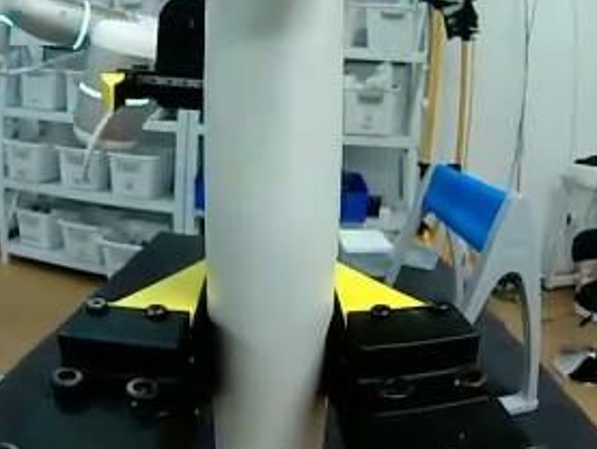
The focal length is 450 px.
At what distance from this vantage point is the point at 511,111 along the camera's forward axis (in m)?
2.635

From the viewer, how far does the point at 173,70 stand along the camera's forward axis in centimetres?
40.8

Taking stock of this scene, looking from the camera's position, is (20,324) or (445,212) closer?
(445,212)

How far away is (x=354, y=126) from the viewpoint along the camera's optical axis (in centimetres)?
213.7

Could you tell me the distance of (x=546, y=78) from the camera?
2.595m

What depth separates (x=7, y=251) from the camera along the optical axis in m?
2.429

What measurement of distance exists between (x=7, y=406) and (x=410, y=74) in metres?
2.479

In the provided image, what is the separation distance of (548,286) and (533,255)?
8.769ft

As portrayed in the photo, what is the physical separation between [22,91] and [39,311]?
129.9 centimetres

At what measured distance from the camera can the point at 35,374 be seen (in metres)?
0.485

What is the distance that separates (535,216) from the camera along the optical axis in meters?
2.822

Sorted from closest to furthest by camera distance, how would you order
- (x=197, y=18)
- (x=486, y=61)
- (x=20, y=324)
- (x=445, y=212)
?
(x=197, y=18), (x=445, y=212), (x=20, y=324), (x=486, y=61)

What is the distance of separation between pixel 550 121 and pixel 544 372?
8.652ft

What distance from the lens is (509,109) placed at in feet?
8.635

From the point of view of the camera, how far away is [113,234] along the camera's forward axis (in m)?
2.354

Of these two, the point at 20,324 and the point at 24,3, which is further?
the point at 20,324

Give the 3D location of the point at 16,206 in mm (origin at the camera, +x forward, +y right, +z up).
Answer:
(2493, -1766, 15)

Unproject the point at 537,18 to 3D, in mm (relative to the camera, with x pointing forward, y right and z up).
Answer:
(2496, 1628, 1252)

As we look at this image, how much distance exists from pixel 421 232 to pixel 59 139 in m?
2.282

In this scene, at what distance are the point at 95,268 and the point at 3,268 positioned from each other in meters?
0.630

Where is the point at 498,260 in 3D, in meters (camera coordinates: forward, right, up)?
(0.427, 0.199, -0.045)

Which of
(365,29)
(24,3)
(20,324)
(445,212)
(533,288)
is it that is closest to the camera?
(533,288)

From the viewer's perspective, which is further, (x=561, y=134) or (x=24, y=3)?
(x=561, y=134)
